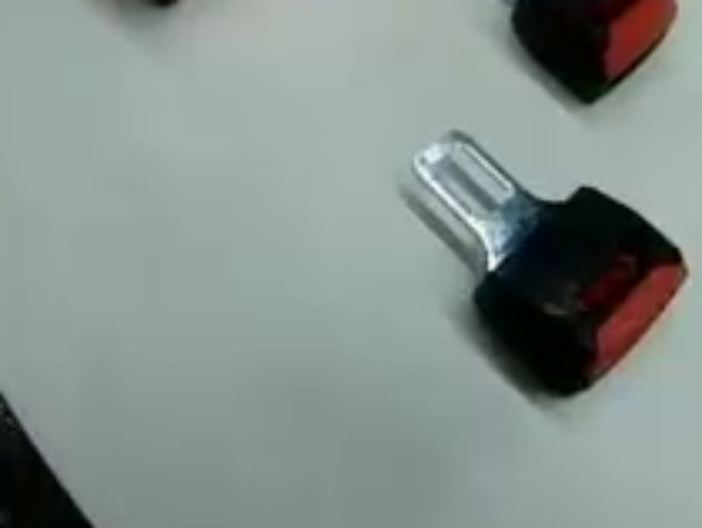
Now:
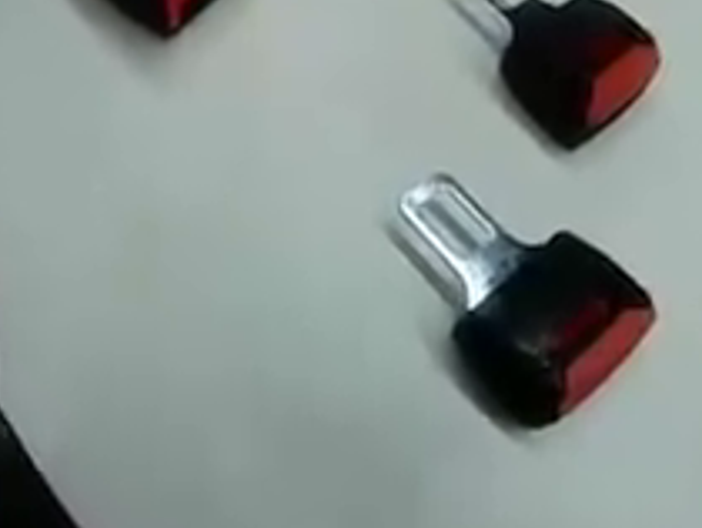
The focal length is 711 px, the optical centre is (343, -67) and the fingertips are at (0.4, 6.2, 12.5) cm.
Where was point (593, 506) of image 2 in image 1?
[627, 474]
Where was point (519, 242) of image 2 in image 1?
[539, 199]
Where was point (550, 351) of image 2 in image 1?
[578, 313]
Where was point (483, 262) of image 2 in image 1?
[502, 221]
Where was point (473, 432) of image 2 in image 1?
[498, 402]
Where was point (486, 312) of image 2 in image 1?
[507, 273]
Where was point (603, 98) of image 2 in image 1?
[620, 48]
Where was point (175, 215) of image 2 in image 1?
[181, 186]
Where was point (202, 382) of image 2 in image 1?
[214, 359]
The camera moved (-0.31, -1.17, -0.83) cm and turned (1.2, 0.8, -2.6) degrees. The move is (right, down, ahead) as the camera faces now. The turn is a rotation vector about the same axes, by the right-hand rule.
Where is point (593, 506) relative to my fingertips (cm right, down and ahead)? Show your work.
Match in image 1: (627, 474)
Lens distortion: too large to triangulate
Depth by eye ≈ 16.2 cm
Right of the camera ≈ 8.0 cm
Down from the camera ≈ 18.5 cm
Offset = (right, down, depth) − fingertips = (8.0, 18.5, 16.2) − (0.4, 6.2, 12.5) = (7.6, 12.3, 3.7) cm
Between the fingers? no
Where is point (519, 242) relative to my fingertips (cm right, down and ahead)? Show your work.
Match in image 1: (539, 199)
Lens distortion: too large to triangulate
Depth by eye ≈ 23.2 cm
Right of the camera ≈ 6.3 cm
Down from the camera ≈ 11.1 cm
Offset = (right, down, depth) − fingertips = (6.3, 11.1, 23.2) − (0.4, 6.2, 12.5) = (5.9, 4.9, 10.7) cm
Between the fingers? no
